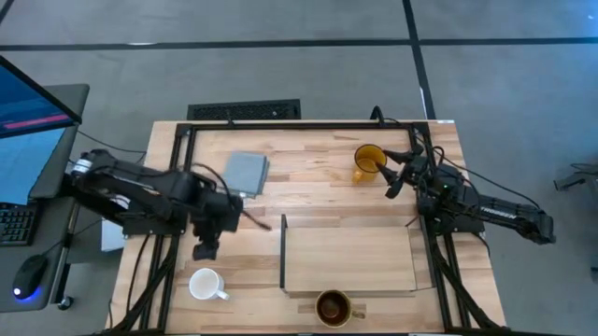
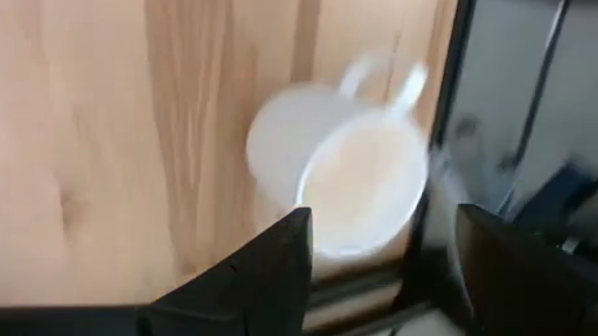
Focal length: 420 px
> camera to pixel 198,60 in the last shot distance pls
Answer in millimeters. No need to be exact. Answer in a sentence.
Looking through the camera, pixel 198,60 in the last shot is about 252 millimetres away.
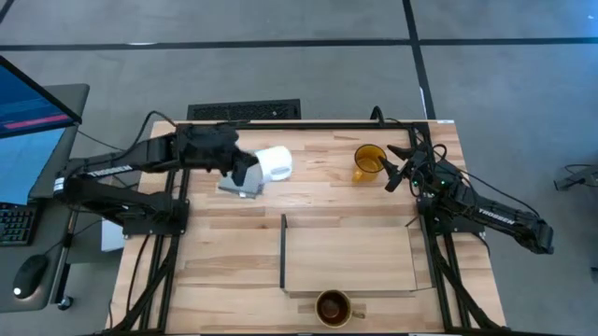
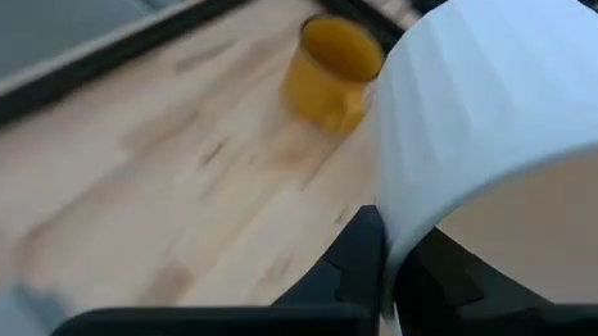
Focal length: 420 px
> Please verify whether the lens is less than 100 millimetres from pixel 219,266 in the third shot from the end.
yes
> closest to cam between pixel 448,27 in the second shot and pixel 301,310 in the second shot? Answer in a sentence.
Between pixel 448,27 in the second shot and pixel 301,310 in the second shot, the one closer to the camera is pixel 301,310 in the second shot.
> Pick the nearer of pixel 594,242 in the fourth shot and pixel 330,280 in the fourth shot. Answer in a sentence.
Of pixel 594,242 in the fourth shot and pixel 330,280 in the fourth shot, nearest the camera position is pixel 330,280 in the fourth shot.
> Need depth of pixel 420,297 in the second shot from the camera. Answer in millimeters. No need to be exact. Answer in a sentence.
The distance from the camera to pixel 420,297 in the second shot is 403 millimetres.
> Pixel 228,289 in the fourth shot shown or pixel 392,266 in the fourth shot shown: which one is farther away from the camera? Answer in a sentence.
Comparing pixel 392,266 in the fourth shot shown and pixel 228,289 in the fourth shot shown, the more distant object is pixel 228,289 in the fourth shot shown.
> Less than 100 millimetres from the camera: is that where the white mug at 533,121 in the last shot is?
yes
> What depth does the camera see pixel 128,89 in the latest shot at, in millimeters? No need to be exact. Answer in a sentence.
The range from the camera to pixel 128,89 in the latest shot is 476 millimetres.
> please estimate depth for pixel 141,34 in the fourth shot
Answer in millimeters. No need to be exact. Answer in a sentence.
Pixel 141,34 in the fourth shot has a depth from the camera of 509 millimetres.
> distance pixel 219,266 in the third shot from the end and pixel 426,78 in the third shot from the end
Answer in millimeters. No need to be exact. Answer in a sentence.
The real-world distance between pixel 219,266 in the third shot from the end and pixel 426,78 in the third shot from the end is approximately 307 millimetres.
